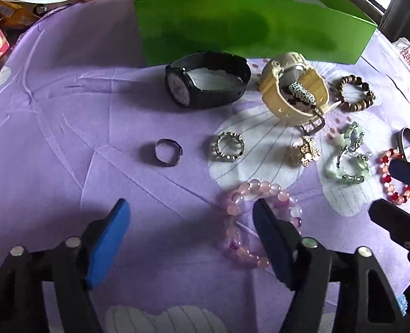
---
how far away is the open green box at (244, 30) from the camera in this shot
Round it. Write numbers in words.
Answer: Sixteen centimetres
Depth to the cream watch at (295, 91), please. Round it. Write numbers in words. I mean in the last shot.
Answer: Eighteen centimetres
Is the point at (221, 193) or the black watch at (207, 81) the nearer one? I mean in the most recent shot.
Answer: The point at (221, 193)
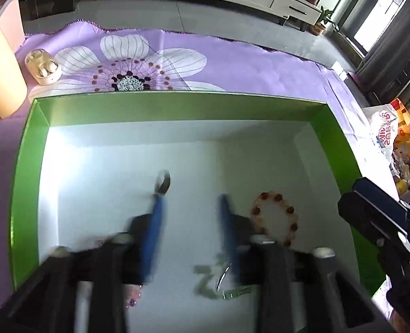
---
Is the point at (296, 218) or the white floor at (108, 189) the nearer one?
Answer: The white floor at (108, 189)
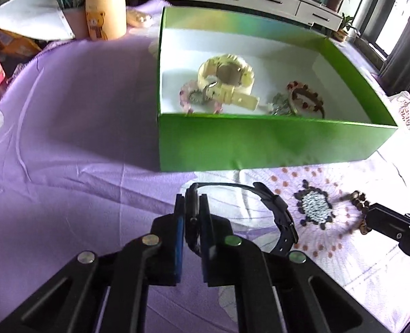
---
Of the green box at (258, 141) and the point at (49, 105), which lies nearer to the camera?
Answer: The green box at (258, 141)
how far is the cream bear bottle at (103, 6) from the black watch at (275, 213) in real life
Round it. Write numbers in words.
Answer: Thirty-five centimetres
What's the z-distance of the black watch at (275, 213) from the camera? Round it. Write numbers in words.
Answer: Fourteen centimetres
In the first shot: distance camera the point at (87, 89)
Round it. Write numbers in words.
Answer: Sixteen centimetres
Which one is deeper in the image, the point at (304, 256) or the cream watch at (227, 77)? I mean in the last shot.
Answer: The cream watch at (227, 77)
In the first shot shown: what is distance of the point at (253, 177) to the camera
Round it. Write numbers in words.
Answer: Fourteen centimetres
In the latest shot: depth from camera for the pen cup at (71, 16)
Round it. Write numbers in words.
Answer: Twenty-three centimetres
